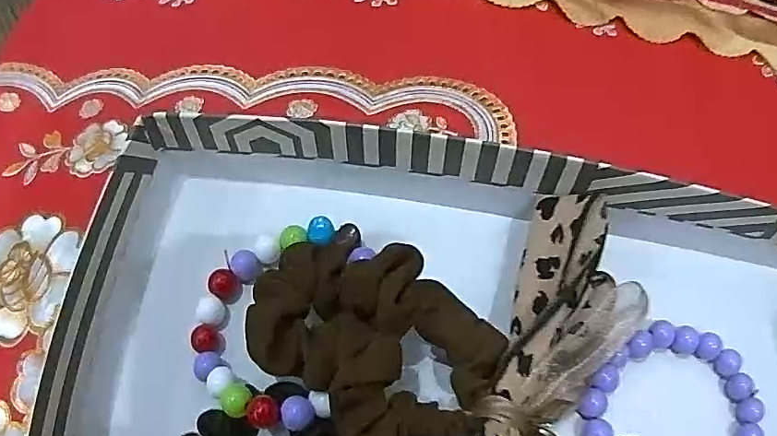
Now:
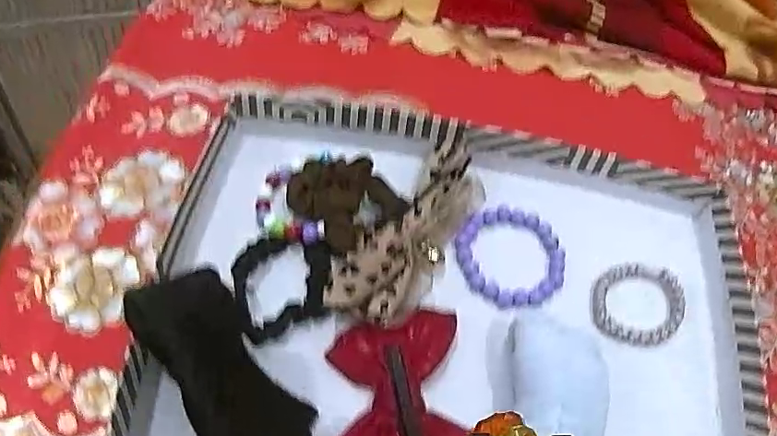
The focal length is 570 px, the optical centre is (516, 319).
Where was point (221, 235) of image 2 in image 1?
[142, 391]
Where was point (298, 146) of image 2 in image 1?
[272, 197]
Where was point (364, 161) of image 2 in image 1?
[403, 259]
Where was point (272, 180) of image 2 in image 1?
[221, 281]
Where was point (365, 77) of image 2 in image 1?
[395, 54]
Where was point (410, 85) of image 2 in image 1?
[473, 67]
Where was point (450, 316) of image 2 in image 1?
out of view
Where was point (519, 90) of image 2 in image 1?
[657, 75]
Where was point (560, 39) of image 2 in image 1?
out of view
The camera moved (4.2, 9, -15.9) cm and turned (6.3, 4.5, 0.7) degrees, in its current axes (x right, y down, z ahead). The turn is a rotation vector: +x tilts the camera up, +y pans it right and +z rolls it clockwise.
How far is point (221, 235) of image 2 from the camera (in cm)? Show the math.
Match in image 1: (142, 391)
Lens distortion: too large to triangulate
Depth by eye ≈ 29.6 cm
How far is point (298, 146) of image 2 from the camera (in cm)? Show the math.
Match in image 1: (272, 197)
Lens distortion: too large to triangulate
Depth by eye ≈ 33.6 cm
